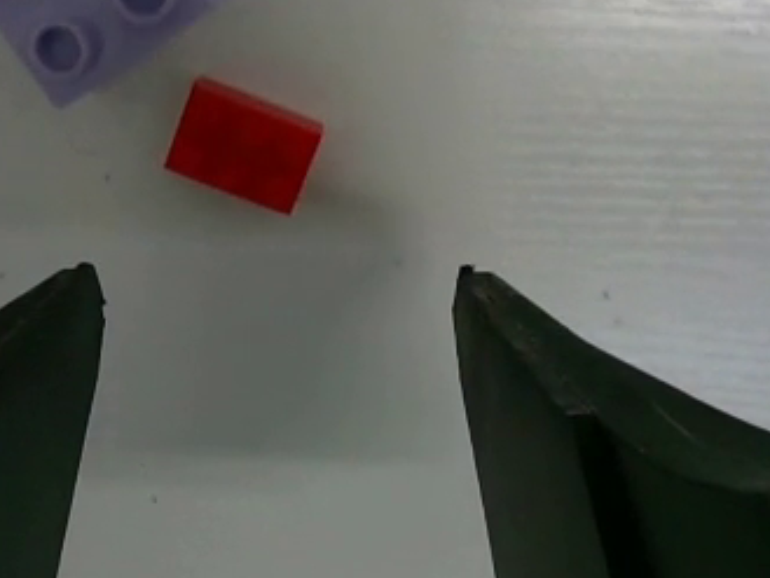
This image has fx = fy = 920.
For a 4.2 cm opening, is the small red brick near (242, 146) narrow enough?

yep

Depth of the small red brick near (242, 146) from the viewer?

About 159 mm.

